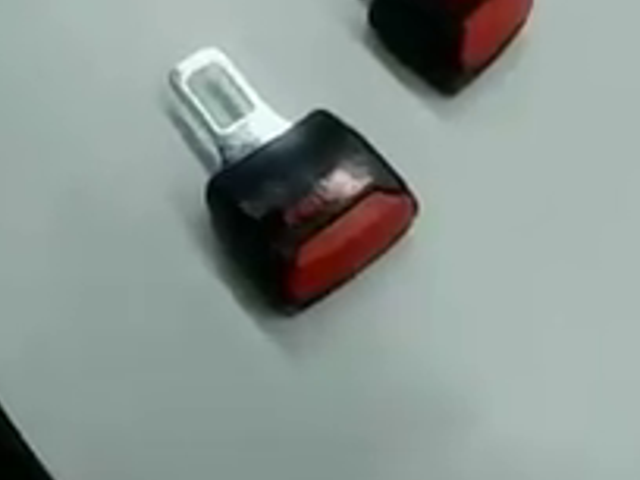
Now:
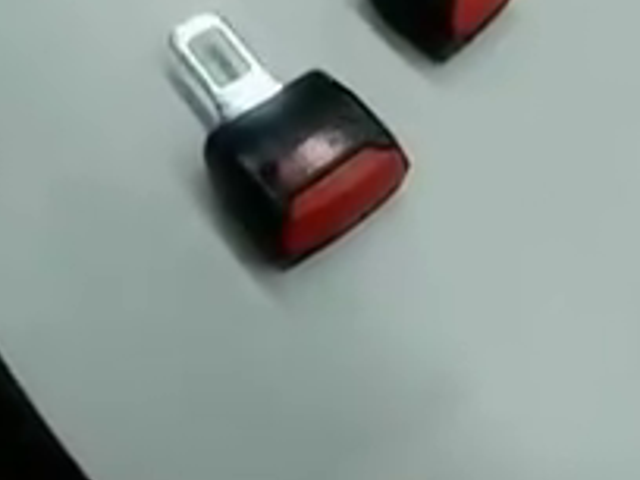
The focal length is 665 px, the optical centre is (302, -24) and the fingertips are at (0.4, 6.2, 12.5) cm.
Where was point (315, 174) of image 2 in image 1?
[321, 220]
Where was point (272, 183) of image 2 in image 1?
[278, 230]
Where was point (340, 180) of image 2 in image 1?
[347, 226]
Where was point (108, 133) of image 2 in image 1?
[107, 171]
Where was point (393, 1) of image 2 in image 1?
[401, 33]
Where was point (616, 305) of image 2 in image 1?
[626, 333]
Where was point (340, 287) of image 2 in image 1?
[347, 331]
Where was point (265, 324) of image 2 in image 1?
[267, 370]
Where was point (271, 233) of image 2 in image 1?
[276, 280]
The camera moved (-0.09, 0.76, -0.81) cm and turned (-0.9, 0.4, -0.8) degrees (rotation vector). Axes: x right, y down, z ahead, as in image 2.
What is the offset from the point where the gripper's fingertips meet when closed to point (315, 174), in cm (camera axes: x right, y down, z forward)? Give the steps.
Match in image 1: (321, 220)
Lens distortion: too large to triangulate
Depth: about 18.9 cm
Right of the camera: about 0.4 cm
Down from the camera: about 5.8 cm
From the fingertips = (right, down, depth) - fingertips = (0.4, 5.8, 18.9) - (0.4, 6.2, 12.5) = (0.0, -0.4, 6.4) cm
Would the fingertips close on that exact spot? no
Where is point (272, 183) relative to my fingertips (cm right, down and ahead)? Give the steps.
Match in image 1: (278, 230)
Lens distortion: too large to triangulate
Depth: about 18.7 cm
Right of the camera: about -0.9 cm
Down from the camera: about 6.0 cm
From the fingertips = (right, down, depth) - fingertips = (-0.9, 6.0, 18.7) - (0.4, 6.2, 12.5) = (-1.3, -0.2, 6.2) cm
Would the fingertips close on that exact spot? no
